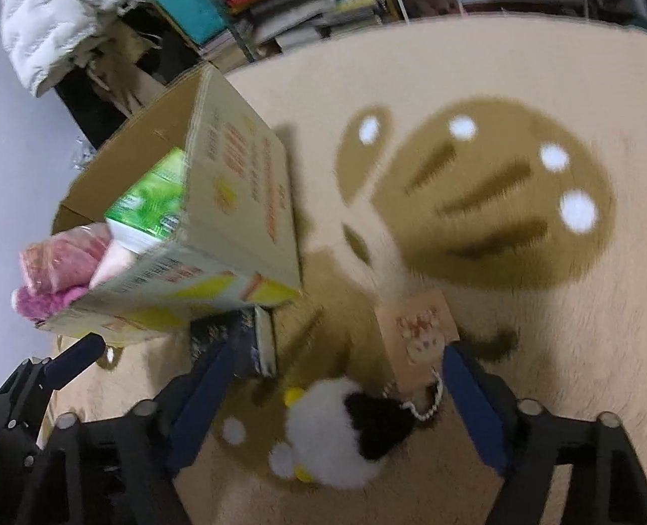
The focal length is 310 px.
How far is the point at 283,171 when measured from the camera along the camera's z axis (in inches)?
9.43

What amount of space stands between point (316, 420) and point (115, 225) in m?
0.148

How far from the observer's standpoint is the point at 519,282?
14.7 cm

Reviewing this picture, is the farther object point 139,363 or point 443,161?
point 139,363

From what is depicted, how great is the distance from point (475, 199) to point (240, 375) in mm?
187

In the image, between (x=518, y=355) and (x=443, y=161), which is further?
(x=443, y=161)

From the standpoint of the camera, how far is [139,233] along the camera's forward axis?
0.142 meters

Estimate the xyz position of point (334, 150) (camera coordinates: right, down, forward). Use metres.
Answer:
(0.009, -0.091, 0.242)

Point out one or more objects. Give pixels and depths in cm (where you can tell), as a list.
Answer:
- white padded jacket (58,4)
- box (239,189): 16.7 cm
- paper tag (417,330): 15.7 cm
- white-and-black plush keychain (344,430): 12.6 cm

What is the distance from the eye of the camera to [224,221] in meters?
0.146

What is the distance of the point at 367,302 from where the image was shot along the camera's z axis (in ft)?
0.610

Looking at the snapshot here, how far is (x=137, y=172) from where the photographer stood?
24.8cm

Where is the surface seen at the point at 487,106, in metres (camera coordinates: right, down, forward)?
(0.125, -0.121, 0.193)

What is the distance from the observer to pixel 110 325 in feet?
0.669

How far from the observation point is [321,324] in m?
0.195

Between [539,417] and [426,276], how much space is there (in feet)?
0.389

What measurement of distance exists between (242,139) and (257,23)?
0.991 metres

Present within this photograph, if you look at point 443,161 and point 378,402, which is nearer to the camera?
point 378,402
